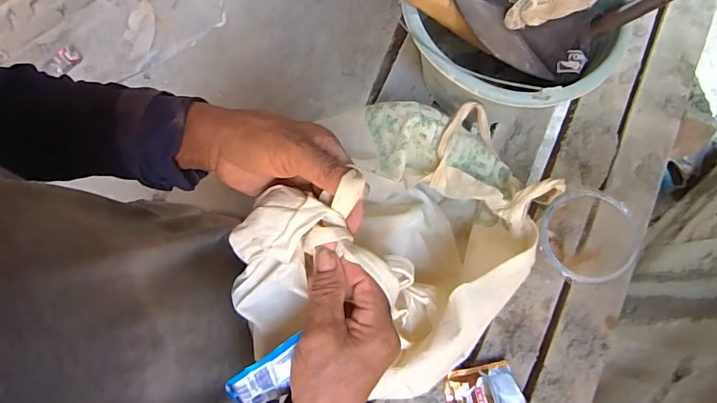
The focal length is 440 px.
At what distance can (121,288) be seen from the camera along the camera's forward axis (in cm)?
27.8

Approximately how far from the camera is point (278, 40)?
1.65 meters

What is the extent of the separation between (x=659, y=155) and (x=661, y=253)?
0.72 metres

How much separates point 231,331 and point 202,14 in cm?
153.4

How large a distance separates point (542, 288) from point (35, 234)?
524 millimetres

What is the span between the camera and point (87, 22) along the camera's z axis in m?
1.55

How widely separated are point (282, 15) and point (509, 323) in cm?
144.0

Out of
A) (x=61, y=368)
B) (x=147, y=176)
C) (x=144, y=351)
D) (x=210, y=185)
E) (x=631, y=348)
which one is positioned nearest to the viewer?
(x=61, y=368)

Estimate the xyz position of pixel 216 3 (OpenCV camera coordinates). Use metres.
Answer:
(-0.517, -0.723, 1.613)

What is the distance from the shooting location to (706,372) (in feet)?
2.25

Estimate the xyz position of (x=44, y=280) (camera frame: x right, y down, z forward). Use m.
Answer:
(-0.156, 0.039, 0.225)

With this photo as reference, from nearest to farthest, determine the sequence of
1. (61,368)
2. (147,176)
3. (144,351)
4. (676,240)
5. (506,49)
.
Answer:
(61,368) < (144,351) < (147,176) < (506,49) < (676,240)

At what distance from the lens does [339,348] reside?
0.31 metres

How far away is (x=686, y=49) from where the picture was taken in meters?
0.63

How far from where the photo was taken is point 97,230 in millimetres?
282

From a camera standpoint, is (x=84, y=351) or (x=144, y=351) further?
(x=144, y=351)

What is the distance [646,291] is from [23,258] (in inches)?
46.60

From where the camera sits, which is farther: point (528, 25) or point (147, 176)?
point (528, 25)

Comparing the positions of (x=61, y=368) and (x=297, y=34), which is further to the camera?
(x=297, y=34)

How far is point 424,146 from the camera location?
0.49m

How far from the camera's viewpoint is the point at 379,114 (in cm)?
49.9

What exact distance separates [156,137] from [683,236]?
1.32 metres

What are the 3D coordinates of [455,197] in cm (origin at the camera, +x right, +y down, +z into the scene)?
(10.7, -0.5, 48.8)
